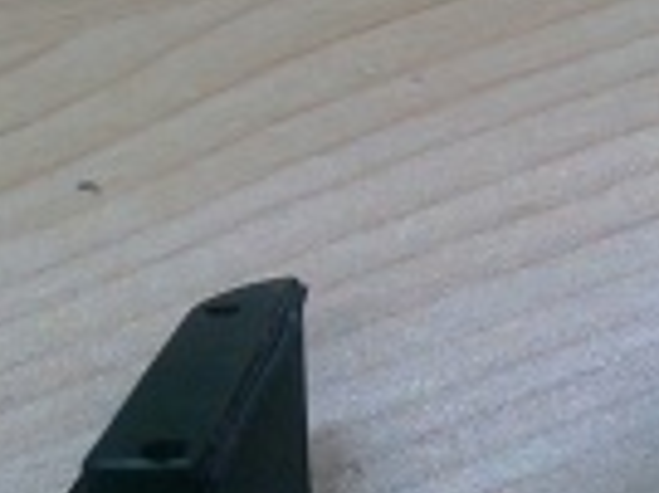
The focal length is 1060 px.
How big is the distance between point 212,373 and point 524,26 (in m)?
0.081

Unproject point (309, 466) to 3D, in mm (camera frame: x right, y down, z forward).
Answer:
(-2, 23, 111)

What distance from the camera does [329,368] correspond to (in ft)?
0.383

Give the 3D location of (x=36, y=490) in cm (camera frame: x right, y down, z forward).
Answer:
(-3.0, 2.5, 11.2)

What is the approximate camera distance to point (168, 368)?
8.2cm

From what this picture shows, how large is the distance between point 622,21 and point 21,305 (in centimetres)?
8.5

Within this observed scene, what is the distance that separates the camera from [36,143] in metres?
0.138

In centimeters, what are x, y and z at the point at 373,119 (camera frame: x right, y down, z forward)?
(0.6, -1.6, 13.5)

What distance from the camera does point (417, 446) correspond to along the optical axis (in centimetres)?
11.1

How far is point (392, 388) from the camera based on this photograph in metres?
0.115

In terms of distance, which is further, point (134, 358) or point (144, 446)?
point (134, 358)

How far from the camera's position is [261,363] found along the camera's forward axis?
0.271 feet

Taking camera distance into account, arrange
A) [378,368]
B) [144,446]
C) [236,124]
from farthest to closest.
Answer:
[236,124] → [378,368] → [144,446]

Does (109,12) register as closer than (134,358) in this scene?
No

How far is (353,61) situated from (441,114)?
0.048 feet

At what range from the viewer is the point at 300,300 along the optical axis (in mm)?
95

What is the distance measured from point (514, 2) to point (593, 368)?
56 mm

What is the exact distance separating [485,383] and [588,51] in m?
0.051

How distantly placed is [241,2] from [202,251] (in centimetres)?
4.0

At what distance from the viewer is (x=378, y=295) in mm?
121

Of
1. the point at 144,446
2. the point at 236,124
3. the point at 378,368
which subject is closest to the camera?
the point at 144,446

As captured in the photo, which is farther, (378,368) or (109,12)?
(109,12)

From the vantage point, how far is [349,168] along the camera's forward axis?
132 millimetres
